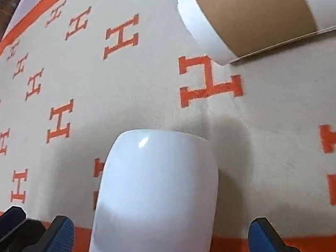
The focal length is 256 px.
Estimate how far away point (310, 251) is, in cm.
11.3
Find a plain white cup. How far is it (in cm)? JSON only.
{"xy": [153, 227], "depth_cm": 10.6}
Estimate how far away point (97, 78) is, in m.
0.250
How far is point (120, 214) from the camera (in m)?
0.111
